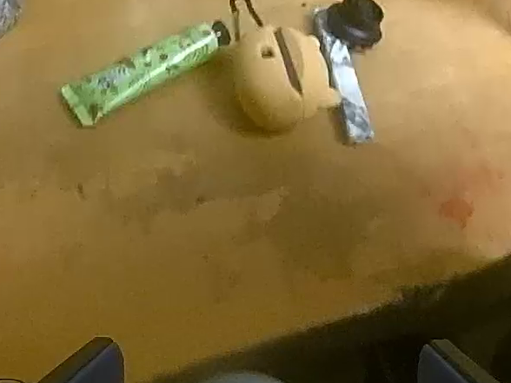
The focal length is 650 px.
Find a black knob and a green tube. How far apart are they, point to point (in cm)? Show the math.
Black knob: pixel (358, 15), depth ≈ 41.5 cm
Green tube: pixel (142, 72), depth ≈ 38.7 cm
Offset in the image plane ≈ 14.4 cm
Depth offset = 41.5 - 38.7 = 2.8 cm
Distance = √(offset in the image plane² + depth offset²) = √(14.4² + 2.8²) = 14.7 cm
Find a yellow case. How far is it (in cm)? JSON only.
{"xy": [274, 80], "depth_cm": 35.7}
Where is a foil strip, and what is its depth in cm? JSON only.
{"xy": [350, 98], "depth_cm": 39.2}
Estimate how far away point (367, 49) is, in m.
0.43
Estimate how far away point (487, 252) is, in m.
0.34
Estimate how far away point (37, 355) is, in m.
0.30
